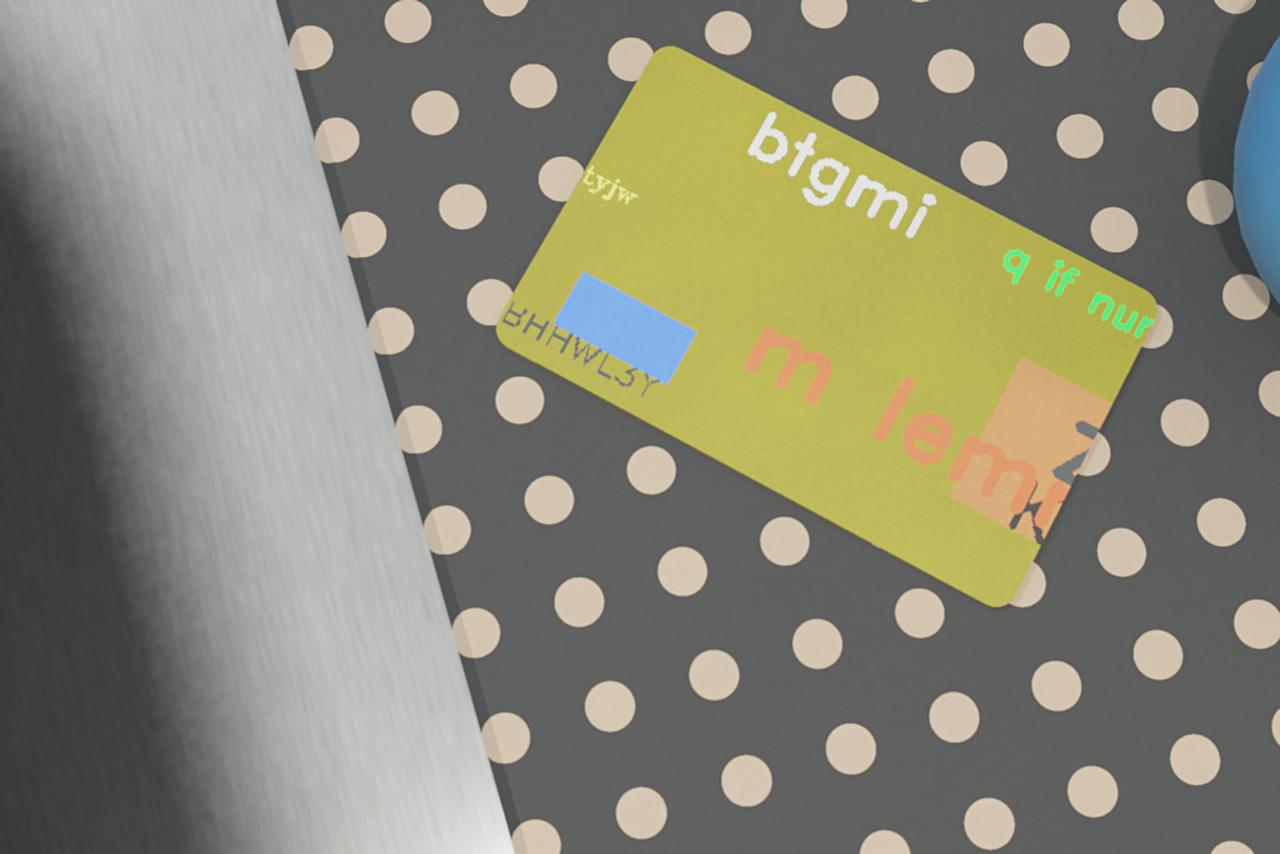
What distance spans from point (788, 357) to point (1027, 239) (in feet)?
0.134

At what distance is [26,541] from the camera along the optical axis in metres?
1.056

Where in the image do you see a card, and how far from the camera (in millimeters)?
[830, 324], 287 millimeters

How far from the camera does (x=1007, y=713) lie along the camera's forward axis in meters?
0.276

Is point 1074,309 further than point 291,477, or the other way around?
point 291,477

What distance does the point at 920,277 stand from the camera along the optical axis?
0.289 m

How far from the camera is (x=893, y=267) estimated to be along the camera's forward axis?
28.9cm

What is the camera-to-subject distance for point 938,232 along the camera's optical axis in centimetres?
29.1

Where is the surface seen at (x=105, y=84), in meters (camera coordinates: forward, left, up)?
(1.113, 0.309, 0.198)

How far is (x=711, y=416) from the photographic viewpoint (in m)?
0.284

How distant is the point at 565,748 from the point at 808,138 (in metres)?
0.099

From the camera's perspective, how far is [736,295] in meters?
0.288

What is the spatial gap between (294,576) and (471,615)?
0.797m

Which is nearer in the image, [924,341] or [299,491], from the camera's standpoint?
[924,341]

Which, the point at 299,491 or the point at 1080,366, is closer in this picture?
the point at 1080,366

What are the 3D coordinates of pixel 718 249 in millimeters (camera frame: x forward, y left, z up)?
(289, -12, 27)

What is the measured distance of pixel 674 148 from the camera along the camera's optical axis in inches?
11.52
